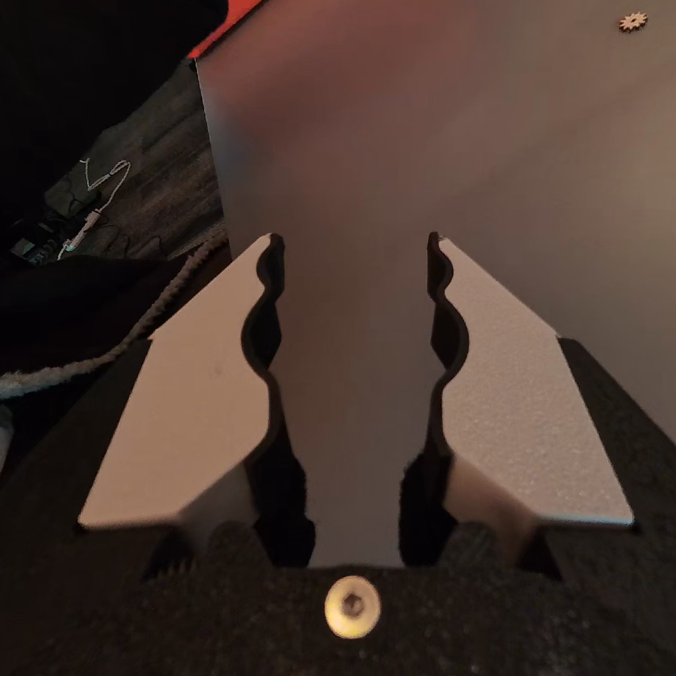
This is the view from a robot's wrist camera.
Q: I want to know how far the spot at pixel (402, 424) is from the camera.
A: 229 millimeters
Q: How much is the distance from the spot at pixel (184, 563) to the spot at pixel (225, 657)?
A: 23 millimeters
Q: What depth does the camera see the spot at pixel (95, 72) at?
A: 322 millimeters
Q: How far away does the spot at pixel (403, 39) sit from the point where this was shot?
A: 374 millimeters
